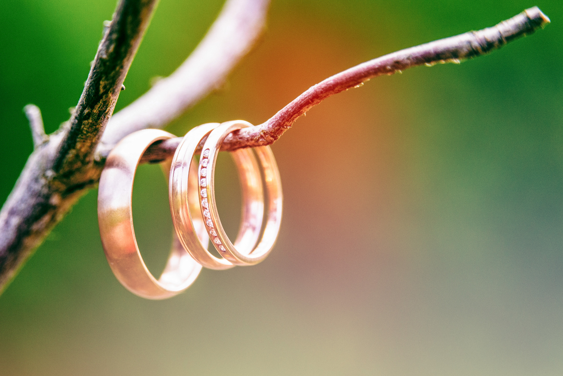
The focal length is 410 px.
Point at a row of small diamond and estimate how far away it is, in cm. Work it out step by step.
Pixel: (205, 199)
Edge pixels: (201, 153), (222, 251)
Apparent span = sqrt((222 - 201)**2 + (251 - 153)**2) = 100 px
Real span ~ 1.3 cm
Depth = focal length * real span / apparent span = 410 * 1.3 / 100 = 5.3 cm
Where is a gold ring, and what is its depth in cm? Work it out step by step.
Pixel: (125, 230)
Edge pixels: (118, 144), (157, 298)
Apparent span = sqrt((157 - 118)**2 + (298 - 144)**2) = 159 px
Real span ~ 2.0 cm
Depth = focal length * real span / apparent span = 410 * 2.0 / 159 = 5.2 cm
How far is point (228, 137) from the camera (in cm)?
5.6
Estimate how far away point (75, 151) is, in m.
0.055
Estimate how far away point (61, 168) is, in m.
0.058
